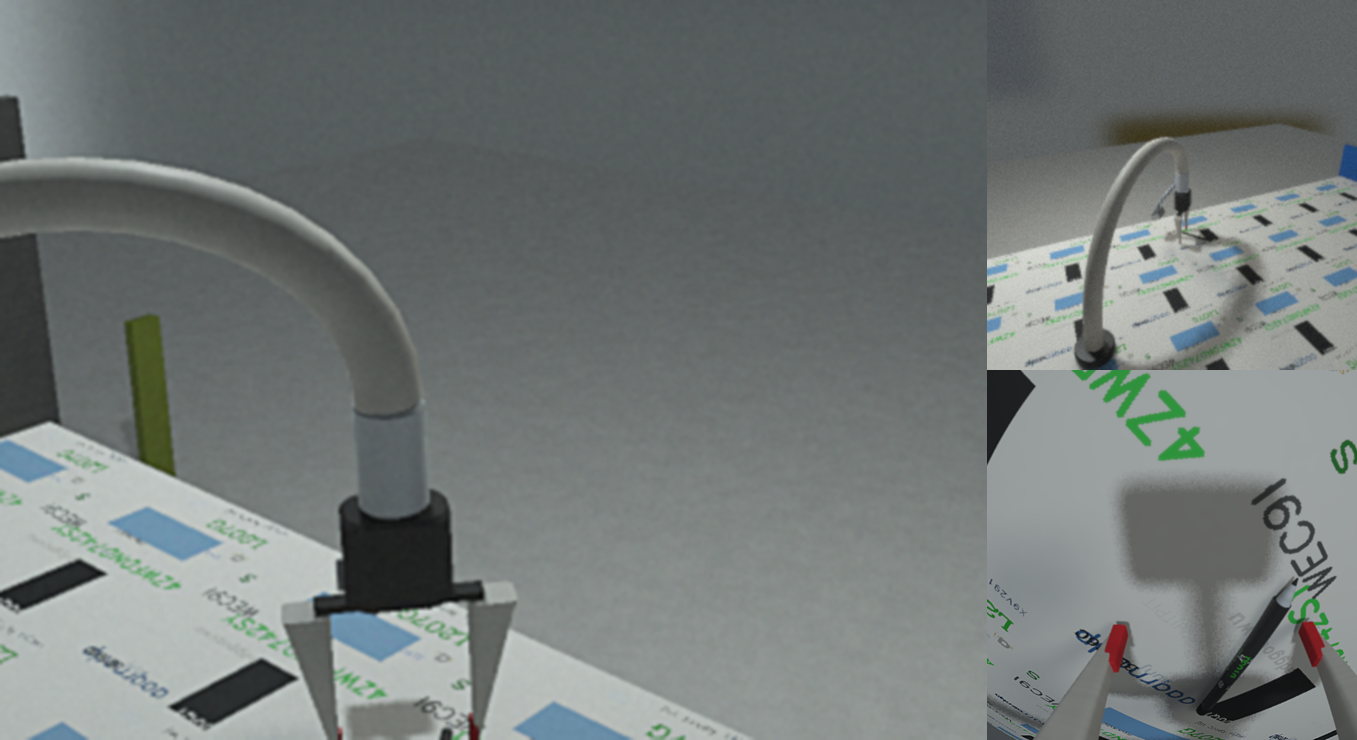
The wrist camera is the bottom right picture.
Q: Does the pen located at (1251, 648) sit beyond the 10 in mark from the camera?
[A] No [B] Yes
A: [A] No
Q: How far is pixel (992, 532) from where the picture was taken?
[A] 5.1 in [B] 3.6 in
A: [B] 3.6 in
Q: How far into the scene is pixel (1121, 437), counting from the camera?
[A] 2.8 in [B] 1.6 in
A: [A] 2.8 in
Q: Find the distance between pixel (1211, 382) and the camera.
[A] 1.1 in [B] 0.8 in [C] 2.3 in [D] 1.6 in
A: [C] 2.3 in
